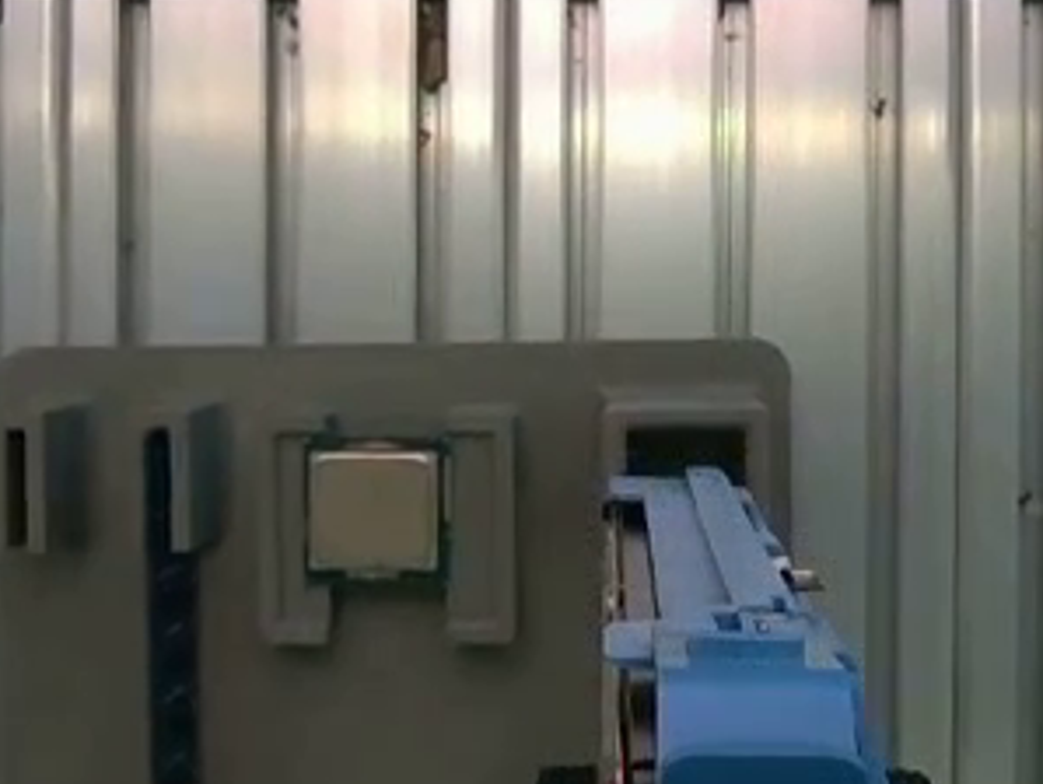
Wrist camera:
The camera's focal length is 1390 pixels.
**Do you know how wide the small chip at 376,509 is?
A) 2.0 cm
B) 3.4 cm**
B

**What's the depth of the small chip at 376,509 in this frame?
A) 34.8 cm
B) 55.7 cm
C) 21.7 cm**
A

